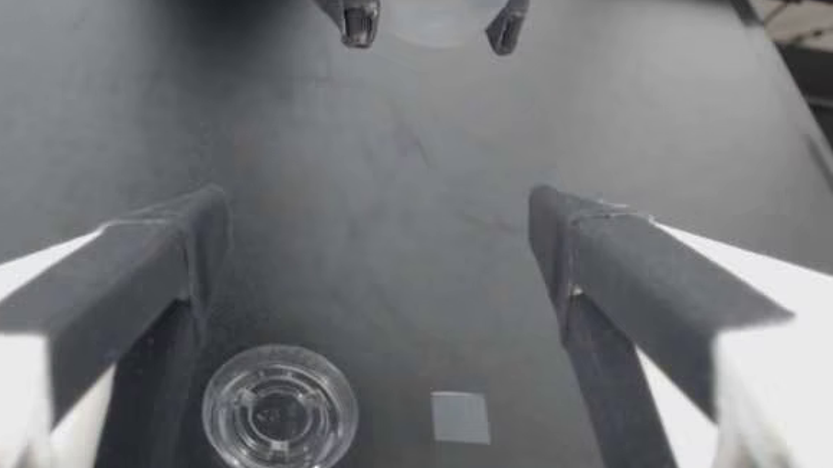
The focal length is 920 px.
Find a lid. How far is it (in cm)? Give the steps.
Position in the image: (279, 414)
Opposite edges: (202, 414), (358, 414)
Apparent size = 358 - 202 = 156 px
Actual size: about 4.9 cm
Distance = focal length * actual size / apparent size = 920 * 4.9 / 156 = 28.9 cm
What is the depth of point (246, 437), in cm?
28.0
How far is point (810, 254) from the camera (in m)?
0.401
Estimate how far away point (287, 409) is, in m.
0.290
